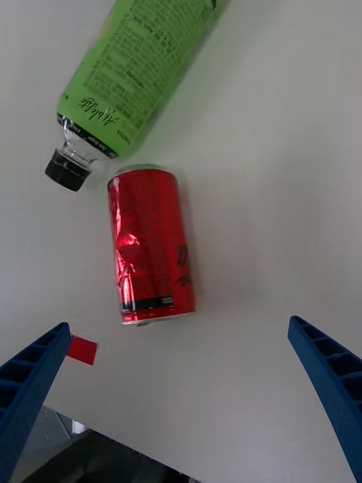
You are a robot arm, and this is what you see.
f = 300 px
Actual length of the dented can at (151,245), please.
9.8 centimeters
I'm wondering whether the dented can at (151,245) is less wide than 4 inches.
yep
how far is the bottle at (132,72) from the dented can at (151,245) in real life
12.5 centimeters
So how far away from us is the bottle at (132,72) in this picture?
20.8 centimeters
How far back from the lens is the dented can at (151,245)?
19.0 centimeters
